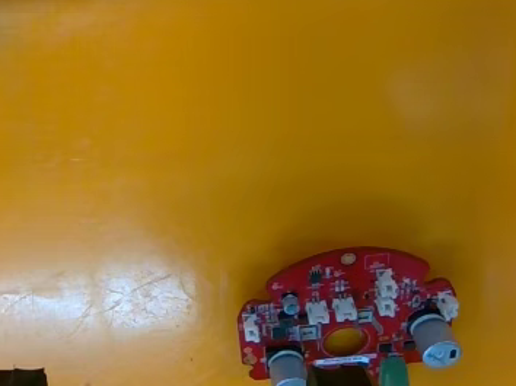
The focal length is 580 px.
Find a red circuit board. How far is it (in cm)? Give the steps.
Position in the image: (366, 277)
Edges: (239, 316), (421, 309)
Size in pixels = √((421 - 239)² + (316 - 309)²) = 182 px
True size ≈ 7.7 cm
Distance from the camera = focal length × true size / size in pixels = 580 × 7.7 / 182 = 24.5 cm
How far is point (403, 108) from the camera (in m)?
0.218
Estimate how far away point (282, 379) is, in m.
0.238
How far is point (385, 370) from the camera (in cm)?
25.0
